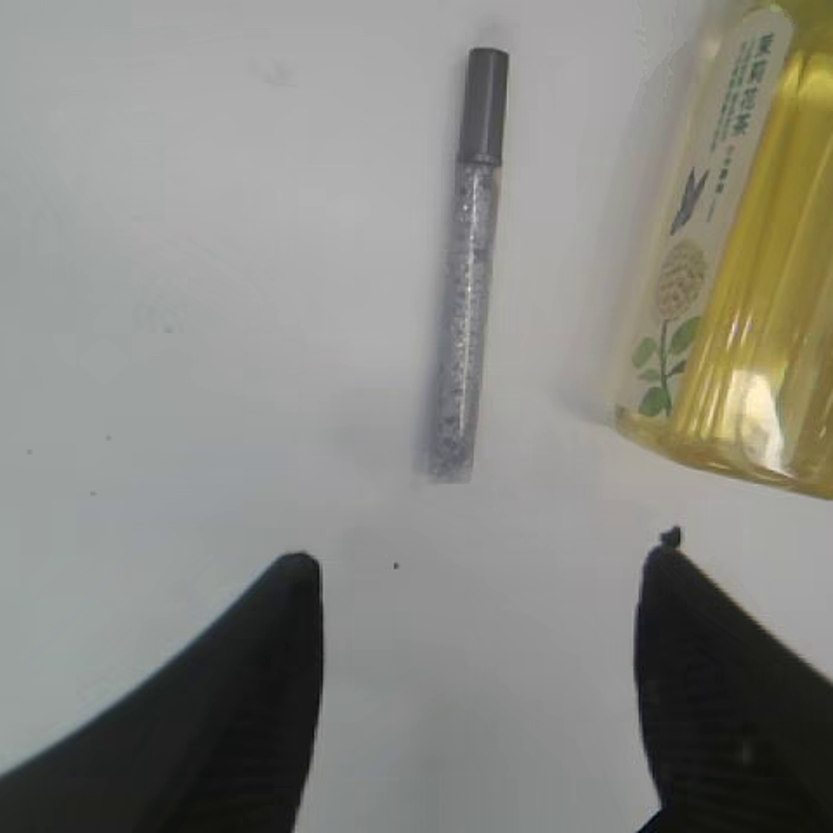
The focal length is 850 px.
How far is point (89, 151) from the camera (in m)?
0.238
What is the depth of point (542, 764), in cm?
29.1
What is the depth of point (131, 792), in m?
0.066
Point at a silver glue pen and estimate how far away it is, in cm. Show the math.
Pixel: (486, 87)
Opposite edges: (450, 480), (489, 48)
Size in the image = √((489 - 450)² + (480 - 48)²) = 434 px
Physical size ≈ 12.7 cm
Distance = focal length × physical size / size in the image = 850 × 12.7 / 434 = 24.9 cm
